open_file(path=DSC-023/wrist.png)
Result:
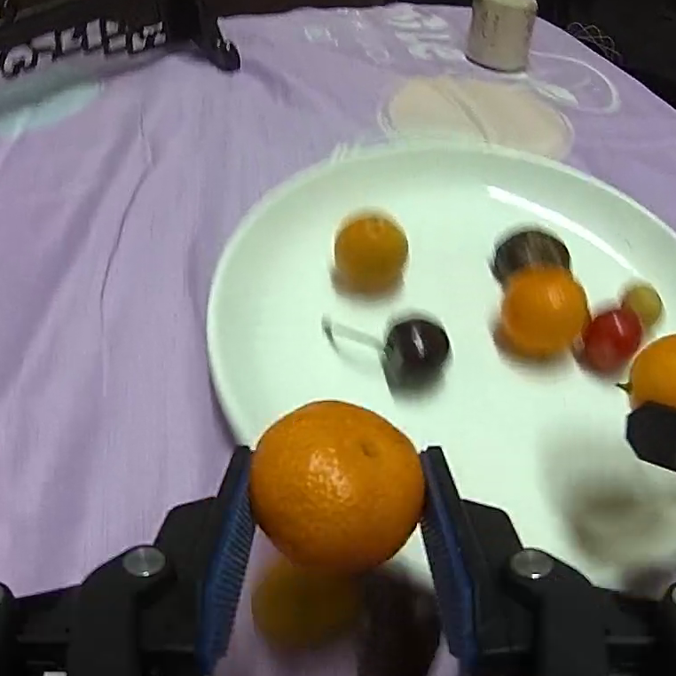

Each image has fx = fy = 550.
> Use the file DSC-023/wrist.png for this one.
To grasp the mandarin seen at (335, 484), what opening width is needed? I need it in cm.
Probably around 3.6 centimeters.
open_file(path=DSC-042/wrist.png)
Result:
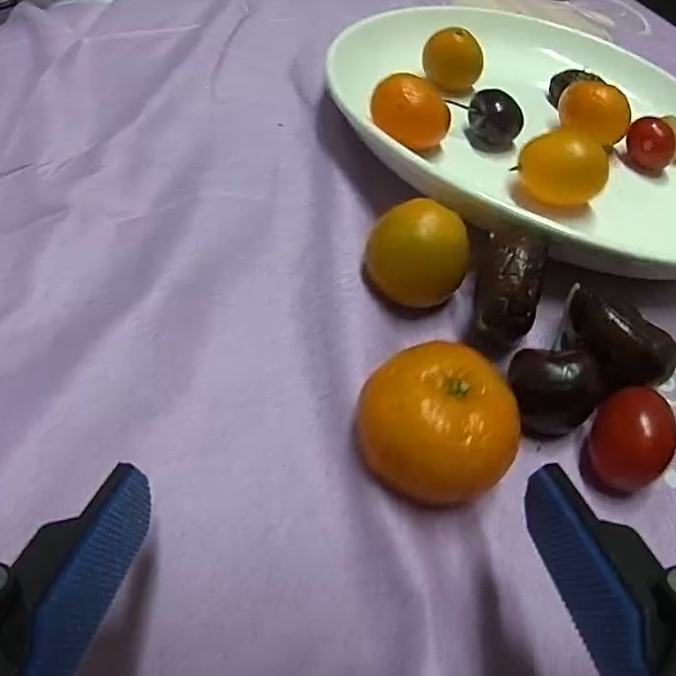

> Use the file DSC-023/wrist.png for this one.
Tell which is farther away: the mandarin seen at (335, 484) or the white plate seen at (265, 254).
The white plate, it's more distant.
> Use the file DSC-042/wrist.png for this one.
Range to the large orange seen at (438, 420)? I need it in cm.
Approximately 13.1 centimeters.
